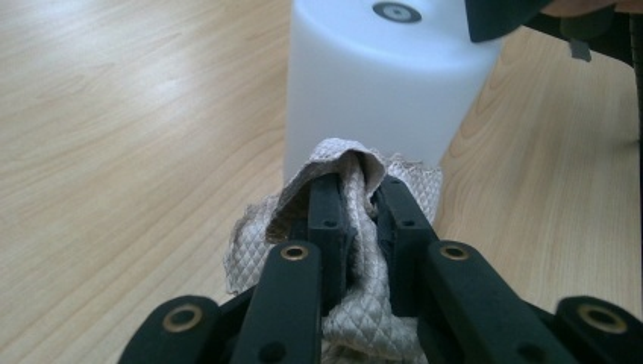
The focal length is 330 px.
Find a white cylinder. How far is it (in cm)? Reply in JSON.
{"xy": [388, 69], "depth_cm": 10.5}
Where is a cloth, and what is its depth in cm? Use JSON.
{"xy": [369, 337], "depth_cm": 7.8}
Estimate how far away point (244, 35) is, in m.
0.33
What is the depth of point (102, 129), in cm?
23.0
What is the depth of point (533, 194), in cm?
24.1
